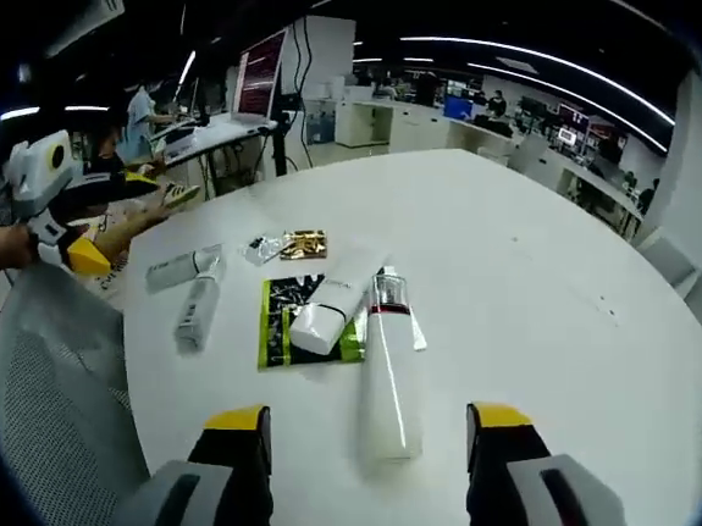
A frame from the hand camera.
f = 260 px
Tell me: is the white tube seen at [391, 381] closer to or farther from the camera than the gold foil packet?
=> Closer
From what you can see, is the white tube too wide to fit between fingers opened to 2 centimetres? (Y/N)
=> Y
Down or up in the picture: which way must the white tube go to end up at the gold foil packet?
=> Up
